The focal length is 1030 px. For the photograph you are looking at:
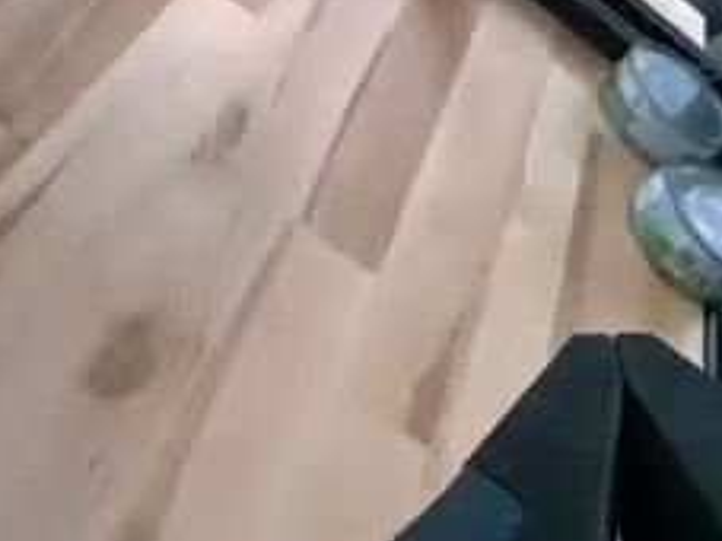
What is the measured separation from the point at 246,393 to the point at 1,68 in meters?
0.147

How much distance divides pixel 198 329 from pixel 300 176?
9.8cm

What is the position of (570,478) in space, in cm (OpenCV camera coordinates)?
(1.5, 1.4, 7.1)

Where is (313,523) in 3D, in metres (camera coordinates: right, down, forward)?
(-0.014, 0.082, 0.350)

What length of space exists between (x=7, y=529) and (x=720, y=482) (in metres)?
0.264

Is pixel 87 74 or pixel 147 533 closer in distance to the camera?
pixel 147 533

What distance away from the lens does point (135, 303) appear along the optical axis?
0.362 m

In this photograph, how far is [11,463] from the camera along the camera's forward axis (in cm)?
31.1

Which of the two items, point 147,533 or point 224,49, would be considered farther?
point 224,49

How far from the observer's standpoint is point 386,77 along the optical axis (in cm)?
51.8

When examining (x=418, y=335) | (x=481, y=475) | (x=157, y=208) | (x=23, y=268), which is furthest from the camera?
(x=418, y=335)

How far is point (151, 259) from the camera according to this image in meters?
0.376

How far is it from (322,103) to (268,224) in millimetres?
87

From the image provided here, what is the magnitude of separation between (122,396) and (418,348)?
0.417 feet

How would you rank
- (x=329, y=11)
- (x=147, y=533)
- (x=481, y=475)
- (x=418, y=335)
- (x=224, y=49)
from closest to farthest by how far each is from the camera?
(x=481, y=475) < (x=147, y=533) < (x=418, y=335) < (x=224, y=49) < (x=329, y=11)

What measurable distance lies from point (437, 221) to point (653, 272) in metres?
0.150

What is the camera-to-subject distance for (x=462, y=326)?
1.457 ft

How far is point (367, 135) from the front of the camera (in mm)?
484

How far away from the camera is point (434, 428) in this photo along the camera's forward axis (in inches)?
15.84

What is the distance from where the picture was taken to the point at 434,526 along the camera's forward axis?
6.6 cm

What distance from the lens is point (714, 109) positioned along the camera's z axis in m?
0.638

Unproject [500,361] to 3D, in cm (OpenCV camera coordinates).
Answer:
(6.1, 3.9, 44.5)

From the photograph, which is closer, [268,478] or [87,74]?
[268,478]
